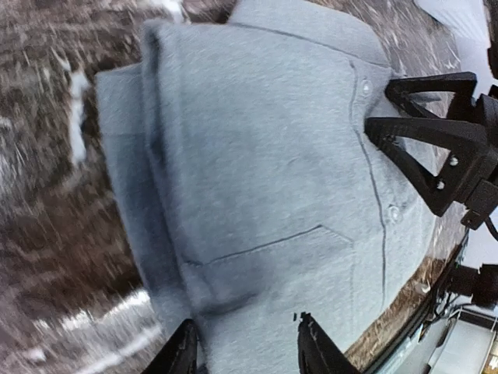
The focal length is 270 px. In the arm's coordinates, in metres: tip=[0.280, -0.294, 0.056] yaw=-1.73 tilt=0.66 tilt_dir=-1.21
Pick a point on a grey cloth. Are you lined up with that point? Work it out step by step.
Grey cloth: at (265, 213)
Where the gripper would land, going straight down: (218, 304)
Offset right in the picture ≈ 0.028 m
Offset up in the picture ≈ 0.038 m
Picture right, in the arm's axes = (cos(yaw), sin(yaw)) = (cos(-1.73), sin(-1.73)) = (-0.159, -0.987)
Picture up, in the arm's axes = (-sin(yaw), cos(yaw)) = (0.987, -0.159)
Move = offset right · picture right + offset up · picture up = 0.028 · (-0.159, -0.987) + 0.038 · (0.987, -0.159) = (0.033, -0.034) m
Target = tip + move = (0.280, -0.294) + (0.033, -0.034) = (0.313, -0.328) m
Distance to move = √(0.033² + (-0.034)²) = 0.047 m
Lined up (within 0.02 m)? 0.047 ≥ 0.02, so no
